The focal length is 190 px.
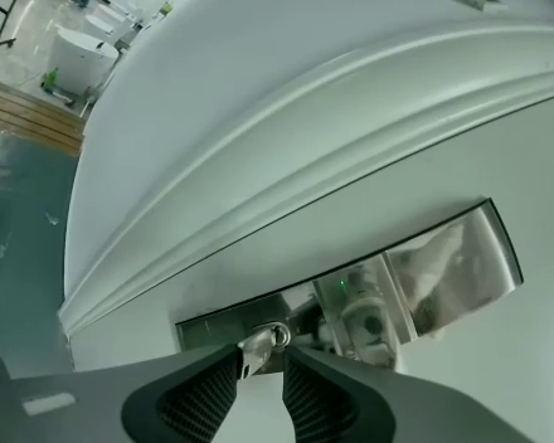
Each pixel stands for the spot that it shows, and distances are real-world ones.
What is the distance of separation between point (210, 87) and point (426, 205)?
0.29 metres

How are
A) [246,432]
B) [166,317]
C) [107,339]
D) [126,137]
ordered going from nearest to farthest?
[246,432], [166,317], [126,137], [107,339]

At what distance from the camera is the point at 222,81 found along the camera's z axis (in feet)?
0.79

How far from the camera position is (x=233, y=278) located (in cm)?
17.2

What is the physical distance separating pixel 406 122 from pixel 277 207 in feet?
0.42

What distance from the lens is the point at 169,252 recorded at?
0.22 m

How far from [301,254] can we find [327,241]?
0.92 inches

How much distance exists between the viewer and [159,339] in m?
0.20

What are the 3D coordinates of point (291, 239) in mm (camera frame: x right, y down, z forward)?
(12, 15, 156)

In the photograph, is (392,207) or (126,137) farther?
(126,137)

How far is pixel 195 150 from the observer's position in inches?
9.24

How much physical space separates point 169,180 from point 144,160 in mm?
87

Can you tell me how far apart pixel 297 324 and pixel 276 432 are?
0.12 meters

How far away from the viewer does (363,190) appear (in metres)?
0.14

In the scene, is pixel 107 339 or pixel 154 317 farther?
pixel 107 339

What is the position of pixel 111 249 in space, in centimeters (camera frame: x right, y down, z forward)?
(-30.2, 4.1, 27.3)

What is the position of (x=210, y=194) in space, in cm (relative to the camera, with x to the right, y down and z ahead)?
(-6.9, -3.0, 19.4)

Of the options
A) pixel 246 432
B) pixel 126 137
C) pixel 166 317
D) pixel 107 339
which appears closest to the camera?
pixel 246 432

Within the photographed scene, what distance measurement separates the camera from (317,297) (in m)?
0.13

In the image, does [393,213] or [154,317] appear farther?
[154,317]

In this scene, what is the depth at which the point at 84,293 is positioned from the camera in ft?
1.13

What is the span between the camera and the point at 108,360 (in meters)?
0.27

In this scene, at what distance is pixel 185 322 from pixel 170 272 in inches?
2.72
